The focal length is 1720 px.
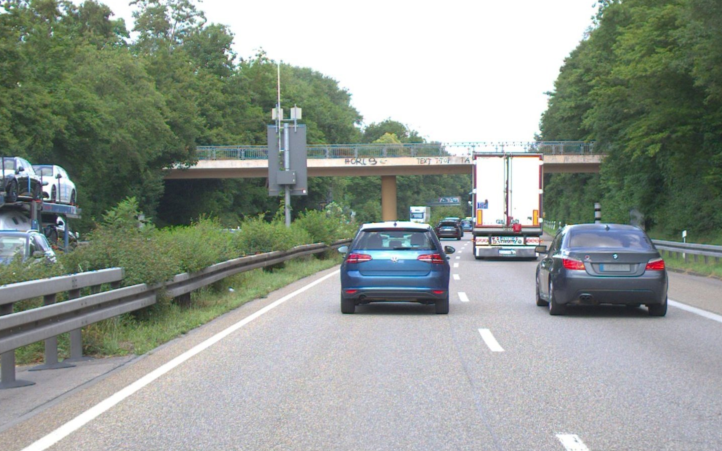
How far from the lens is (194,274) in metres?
24.3

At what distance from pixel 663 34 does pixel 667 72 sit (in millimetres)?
2109

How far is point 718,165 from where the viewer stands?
6894 centimetres

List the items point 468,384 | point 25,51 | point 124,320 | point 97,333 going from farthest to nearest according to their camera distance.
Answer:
point 25,51 > point 124,320 > point 97,333 > point 468,384

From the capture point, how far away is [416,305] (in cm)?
2590

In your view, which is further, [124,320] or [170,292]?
[170,292]

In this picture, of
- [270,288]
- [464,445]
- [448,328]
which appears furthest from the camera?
[270,288]

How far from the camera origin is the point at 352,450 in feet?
38.3

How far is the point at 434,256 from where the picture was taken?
25907 millimetres

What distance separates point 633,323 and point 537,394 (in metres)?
10.5

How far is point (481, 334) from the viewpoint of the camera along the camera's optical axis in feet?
77.6

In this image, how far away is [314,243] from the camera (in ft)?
171

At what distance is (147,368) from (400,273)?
8.12 m

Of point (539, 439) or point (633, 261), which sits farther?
point (633, 261)

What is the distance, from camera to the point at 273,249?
42452mm

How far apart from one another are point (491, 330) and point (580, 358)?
5.04 metres

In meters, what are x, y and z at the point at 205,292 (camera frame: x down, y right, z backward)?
(1.03, -2.39, -26.43)

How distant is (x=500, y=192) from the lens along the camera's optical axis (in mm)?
62334

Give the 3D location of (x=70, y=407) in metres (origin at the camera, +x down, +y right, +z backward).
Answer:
(1.52, -2.43, -14.42)

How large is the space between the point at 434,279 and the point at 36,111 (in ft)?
159

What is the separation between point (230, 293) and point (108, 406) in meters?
18.1

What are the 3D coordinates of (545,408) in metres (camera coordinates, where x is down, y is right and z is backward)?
(1.53, 1.55, -14.37)

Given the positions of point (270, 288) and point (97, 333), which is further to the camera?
point (270, 288)
